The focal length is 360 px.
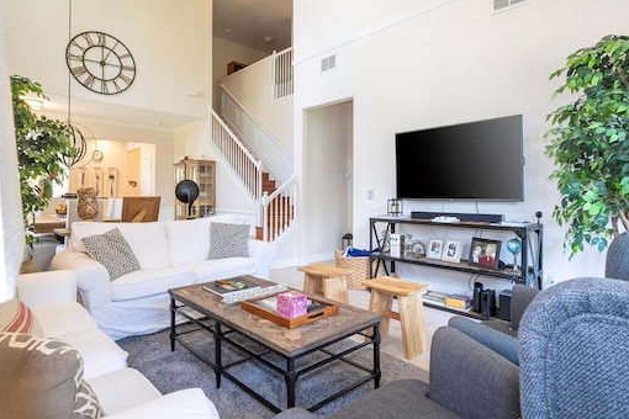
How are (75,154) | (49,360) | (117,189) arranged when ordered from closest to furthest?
(49,360) < (75,154) < (117,189)

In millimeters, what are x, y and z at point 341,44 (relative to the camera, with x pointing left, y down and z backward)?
(-365, -2279, -4891)

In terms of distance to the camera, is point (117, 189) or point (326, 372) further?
point (117, 189)

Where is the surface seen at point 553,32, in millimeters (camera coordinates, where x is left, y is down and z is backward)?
(-2093, -1555, -3112)

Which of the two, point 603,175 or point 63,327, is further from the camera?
point 603,175

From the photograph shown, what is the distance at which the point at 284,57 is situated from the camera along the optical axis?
7021mm

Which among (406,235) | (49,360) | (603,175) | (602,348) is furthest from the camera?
(406,235)

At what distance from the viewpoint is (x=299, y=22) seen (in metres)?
5.62

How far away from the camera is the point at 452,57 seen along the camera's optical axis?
3.76 m

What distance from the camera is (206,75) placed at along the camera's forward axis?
23.1 ft

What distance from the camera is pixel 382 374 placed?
93.9 inches

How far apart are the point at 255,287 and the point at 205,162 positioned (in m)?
4.77

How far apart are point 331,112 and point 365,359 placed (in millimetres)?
4291

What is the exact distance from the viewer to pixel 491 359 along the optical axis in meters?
1.20

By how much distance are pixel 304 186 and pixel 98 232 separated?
3059 mm

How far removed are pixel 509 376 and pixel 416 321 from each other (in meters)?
1.56

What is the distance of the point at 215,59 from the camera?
923cm

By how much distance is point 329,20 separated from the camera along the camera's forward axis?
5080 mm

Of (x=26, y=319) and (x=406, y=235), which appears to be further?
(x=406, y=235)

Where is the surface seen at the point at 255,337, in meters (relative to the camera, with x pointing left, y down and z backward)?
(0.29, 0.63, -1.85)

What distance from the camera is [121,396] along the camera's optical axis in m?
1.36

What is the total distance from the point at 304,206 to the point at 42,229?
3398 mm

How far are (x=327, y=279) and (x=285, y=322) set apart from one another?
44.7 inches
